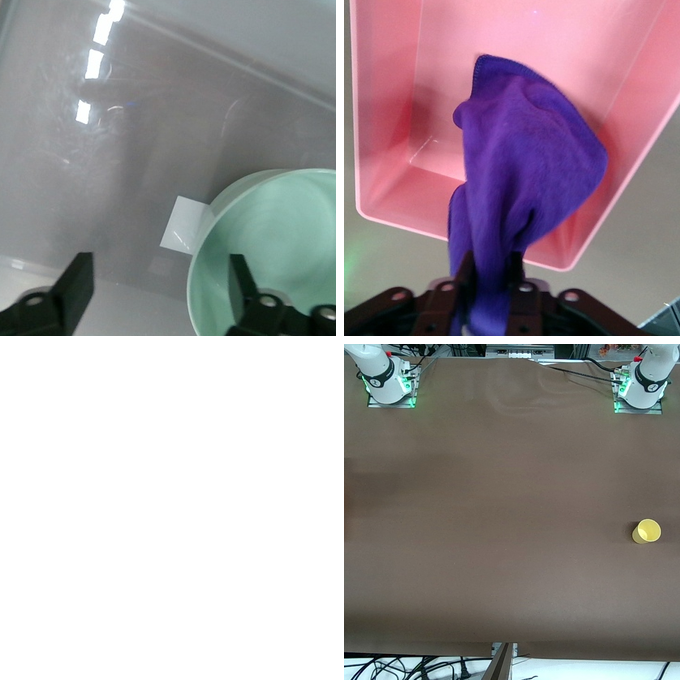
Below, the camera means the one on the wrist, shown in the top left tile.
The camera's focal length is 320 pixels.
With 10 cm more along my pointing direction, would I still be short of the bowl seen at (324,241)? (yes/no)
No.
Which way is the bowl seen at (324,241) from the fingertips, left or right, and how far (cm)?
10.7 cm right.
